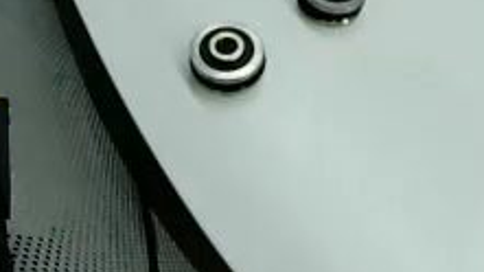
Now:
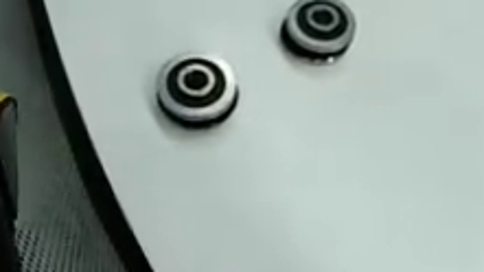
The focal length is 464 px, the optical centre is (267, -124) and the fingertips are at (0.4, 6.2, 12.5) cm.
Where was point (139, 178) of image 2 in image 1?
[179, 142]
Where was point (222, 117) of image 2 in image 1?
[253, 80]
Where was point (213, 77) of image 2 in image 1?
[242, 43]
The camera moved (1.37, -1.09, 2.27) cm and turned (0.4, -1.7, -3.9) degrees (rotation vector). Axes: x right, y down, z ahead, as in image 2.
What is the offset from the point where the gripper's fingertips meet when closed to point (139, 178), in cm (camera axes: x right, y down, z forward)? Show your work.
Match in image 1: (179, 142)
Lens distortion: too large to triangulate
Estimated depth: about 18.6 cm
Right of the camera: about -6.3 cm
Down from the camera: about 14.8 cm
From the fingertips = (right, down, depth) - fingertips = (-6.3, 14.8, 18.6) - (0.4, 6.2, 12.5) = (-6.7, 8.6, 6.1) cm
Between the fingers? no
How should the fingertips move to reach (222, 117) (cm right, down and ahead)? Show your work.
Match in image 1: (253, 80)
Lens distortion: too large to triangulate
Estimated depth: about 21.2 cm
Right of the camera: about -2.3 cm
Down from the camera: about 12.2 cm
From the fingertips = (right, down, depth) - fingertips = (-2.3, 12.2, 21.2) - (0.4, 6.2, 12.5) = (-2.7, 6.0, 8.7) cm
Between the fingers? no
